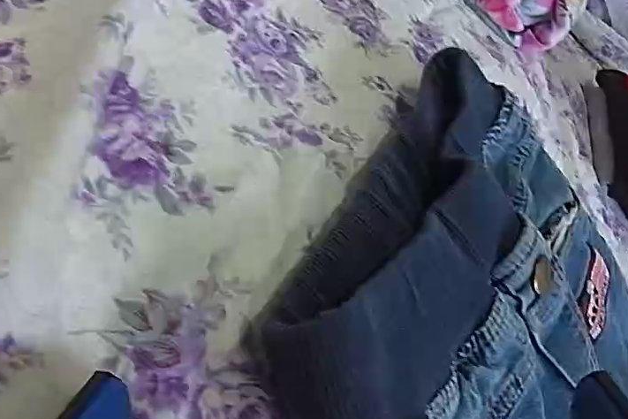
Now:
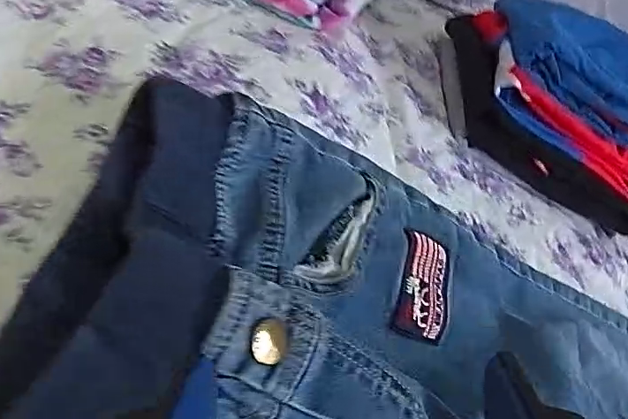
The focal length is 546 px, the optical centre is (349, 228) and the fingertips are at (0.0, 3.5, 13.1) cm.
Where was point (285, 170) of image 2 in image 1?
[525, 160]
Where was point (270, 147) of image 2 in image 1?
[520, 137]
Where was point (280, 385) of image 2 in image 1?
[536, 315]
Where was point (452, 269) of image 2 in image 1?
[611, 288]
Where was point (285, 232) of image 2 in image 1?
[527, 206]
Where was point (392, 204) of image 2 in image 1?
[582, 220]
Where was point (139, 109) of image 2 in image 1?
[440, 71]
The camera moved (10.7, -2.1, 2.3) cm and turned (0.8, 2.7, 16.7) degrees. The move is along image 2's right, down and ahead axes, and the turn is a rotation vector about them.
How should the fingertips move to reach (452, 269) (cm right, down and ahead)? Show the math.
Match in image 1: (611, 288)
Lens distortion: too large to triangulate
Estimated depth ≈ 32.0 cm
Right of the camera = (x − centre x) × depth / focal length = (452 − 349) × 32.0 / 546 = 6.0 cm
Down from the camera = (y − centre y) × depth / focal length = (269 − 228) × 32.0 / 546 = 2.4 cm
Offset = (right, down, depth) − fingertips = (6.0, 2.4, 32.0) − (0.0, 3.5, 13.1) = (6.0, -1.1, 18.9) cm
Between the fingers? no
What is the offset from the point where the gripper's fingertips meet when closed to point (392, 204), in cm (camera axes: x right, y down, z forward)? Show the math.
Match in image 1: (582, 220)
Lens distortion: too large to triangulate
Estimated depth ≈ 30.6 cm
Right of the camera = (x − centre x) × depth / focal length = (392 − 349) × 30.6 / 546 = 2.4 cm
Down from the camera = (y − centre y) × depth / focal length = (204 − 228) × 30.6 / 546 = -1.3 cm
Offset = (right, down, depth) − fingertips = (2.4, -1.3, 30.6) − (0.0, 3.5, 13.1) = (2.4, -4.8, 17.5) cm
Between the fingers? no
